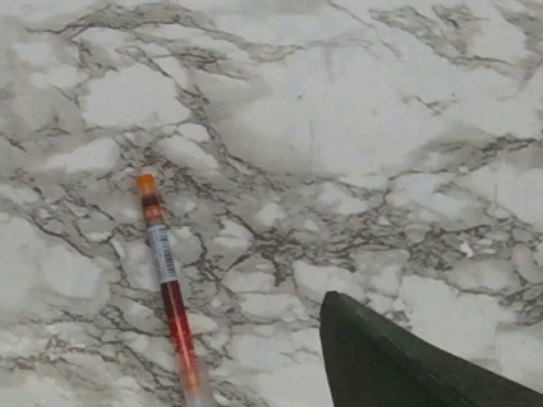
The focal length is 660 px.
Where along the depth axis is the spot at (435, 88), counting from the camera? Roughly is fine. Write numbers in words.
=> Forty-one centimetres
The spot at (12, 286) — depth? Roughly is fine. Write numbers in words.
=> Thirty-one centimetres
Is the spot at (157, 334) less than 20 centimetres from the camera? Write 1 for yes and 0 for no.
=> 0
